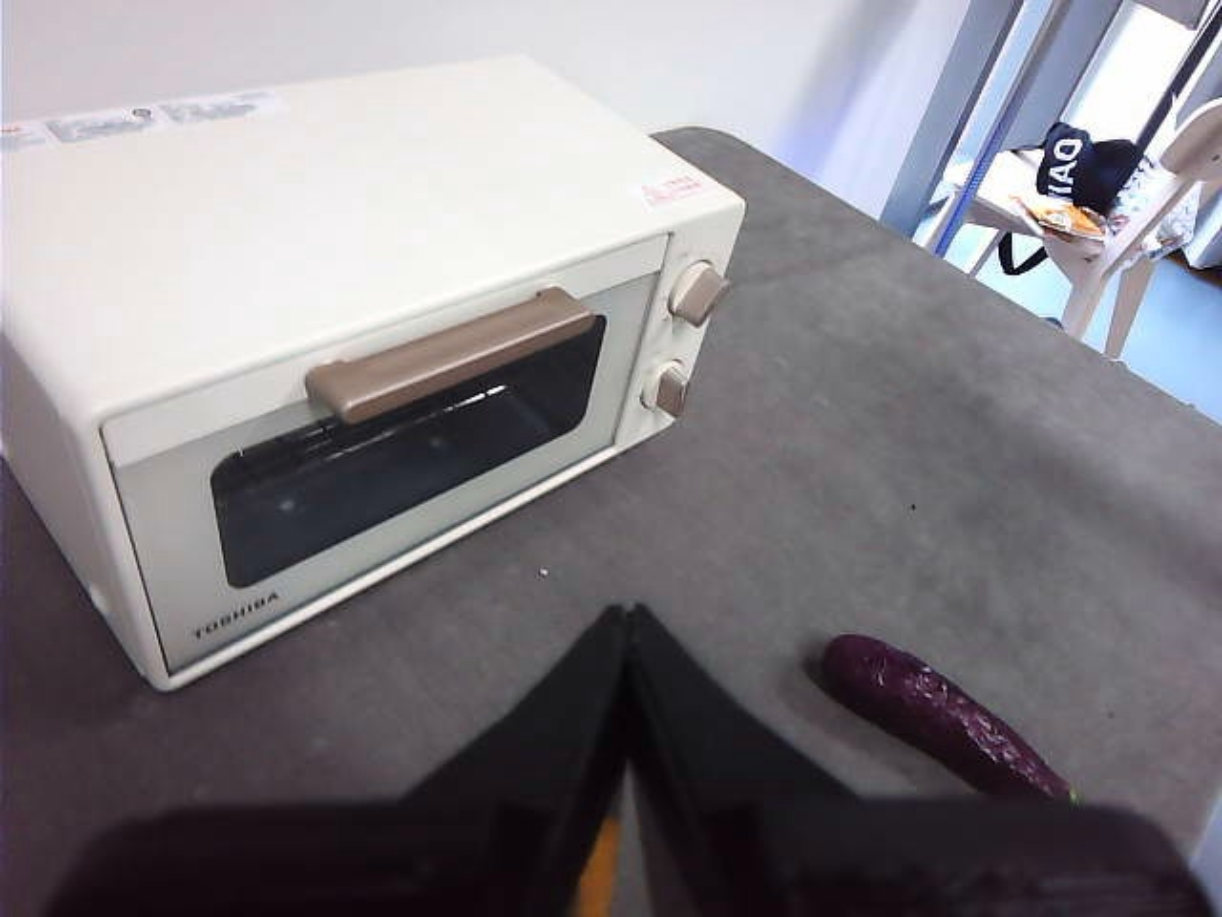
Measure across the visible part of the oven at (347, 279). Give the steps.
True span: about 26.7 cm
Endpoints: (249, 94), (479, 527)
Apparent span = sqrt((479 - 249)^2 + (527 - 94)^2) = 490 px
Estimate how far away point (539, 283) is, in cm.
41.5
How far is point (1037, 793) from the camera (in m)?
0.466
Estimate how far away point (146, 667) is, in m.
0.406
